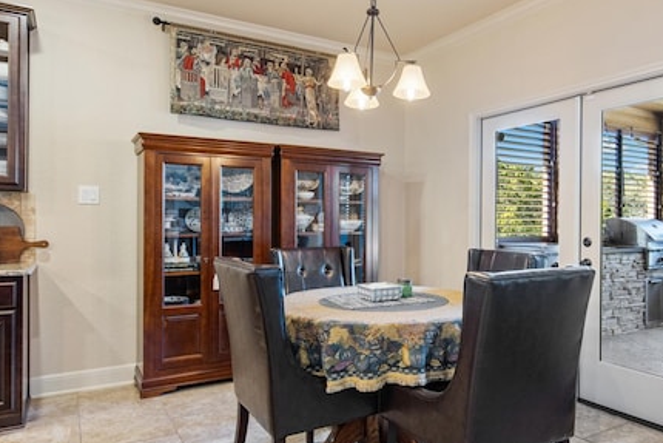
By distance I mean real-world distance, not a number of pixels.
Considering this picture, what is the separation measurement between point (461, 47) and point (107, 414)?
11.8 feet

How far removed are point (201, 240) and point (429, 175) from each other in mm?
2020

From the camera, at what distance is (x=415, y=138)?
4617mm

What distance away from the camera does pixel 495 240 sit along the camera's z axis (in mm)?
3778

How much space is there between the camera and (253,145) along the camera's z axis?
365 cm

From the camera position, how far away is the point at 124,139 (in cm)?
371

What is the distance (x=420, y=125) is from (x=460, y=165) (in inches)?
27.6

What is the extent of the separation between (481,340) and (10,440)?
101 inches

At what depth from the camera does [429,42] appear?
4299 millimetres

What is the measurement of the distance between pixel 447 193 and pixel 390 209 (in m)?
0.67

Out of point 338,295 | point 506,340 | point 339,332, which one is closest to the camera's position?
point 506,340

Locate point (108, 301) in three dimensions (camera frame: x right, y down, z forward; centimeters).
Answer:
(-152, 56, 366)

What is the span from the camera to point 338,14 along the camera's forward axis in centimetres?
379

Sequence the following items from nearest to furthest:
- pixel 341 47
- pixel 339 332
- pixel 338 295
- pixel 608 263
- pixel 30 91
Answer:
pixel 339 332 < pixel 338 295 < pixel 608 263 < pixel 30 91 < pixel 341 47

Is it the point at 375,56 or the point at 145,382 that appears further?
the point at 375,56

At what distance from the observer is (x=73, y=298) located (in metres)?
3.57

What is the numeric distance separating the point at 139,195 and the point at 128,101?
687mm

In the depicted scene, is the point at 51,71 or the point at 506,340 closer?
the point at 506,340

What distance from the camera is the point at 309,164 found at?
3838 mm

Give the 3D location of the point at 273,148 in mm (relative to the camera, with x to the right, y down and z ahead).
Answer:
(-407, -524, 3739)

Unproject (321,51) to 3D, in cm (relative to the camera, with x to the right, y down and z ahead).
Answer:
(-7, -144, 436)

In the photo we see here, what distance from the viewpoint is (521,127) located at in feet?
11.6

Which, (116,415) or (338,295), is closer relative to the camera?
(338,295)
